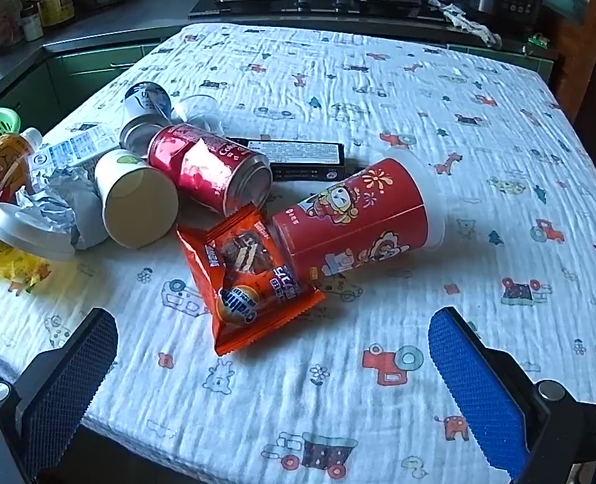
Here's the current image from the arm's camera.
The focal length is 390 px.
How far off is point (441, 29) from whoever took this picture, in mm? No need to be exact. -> About 873 mm
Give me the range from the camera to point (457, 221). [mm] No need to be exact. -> About 358 mm
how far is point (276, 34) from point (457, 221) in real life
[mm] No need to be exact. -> About 578 mm
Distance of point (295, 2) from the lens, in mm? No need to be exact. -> About 933 mm
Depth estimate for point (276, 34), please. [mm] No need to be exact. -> About 714 mm
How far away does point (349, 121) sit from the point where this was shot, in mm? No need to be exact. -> About 473 mm
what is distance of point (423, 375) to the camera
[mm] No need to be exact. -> About 256 mm
